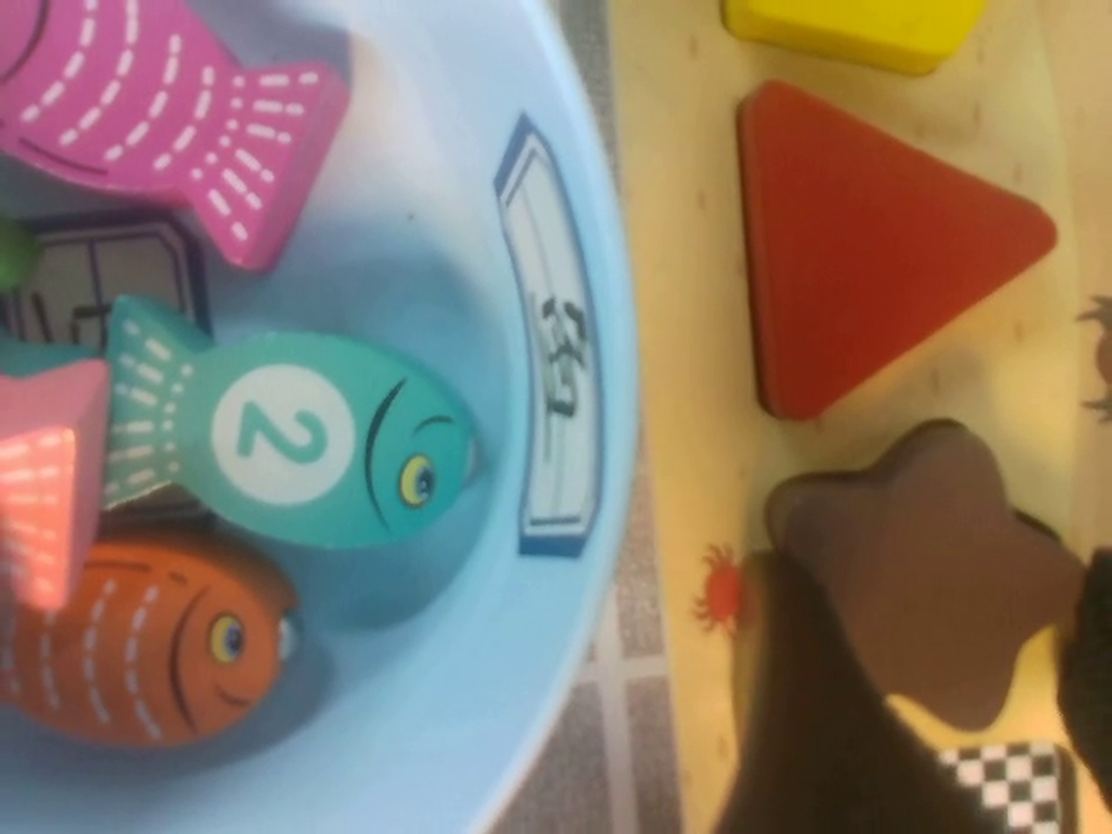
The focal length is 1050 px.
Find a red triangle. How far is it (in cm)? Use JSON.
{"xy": [853, 245], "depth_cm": 11.3}
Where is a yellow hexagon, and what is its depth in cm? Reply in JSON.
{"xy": [853, 28], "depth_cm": 10.9}
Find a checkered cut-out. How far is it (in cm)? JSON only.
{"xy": [1006, 786], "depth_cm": 12.8}
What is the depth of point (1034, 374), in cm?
12.0
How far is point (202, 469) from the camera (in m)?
0.111
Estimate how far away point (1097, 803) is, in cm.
12.6
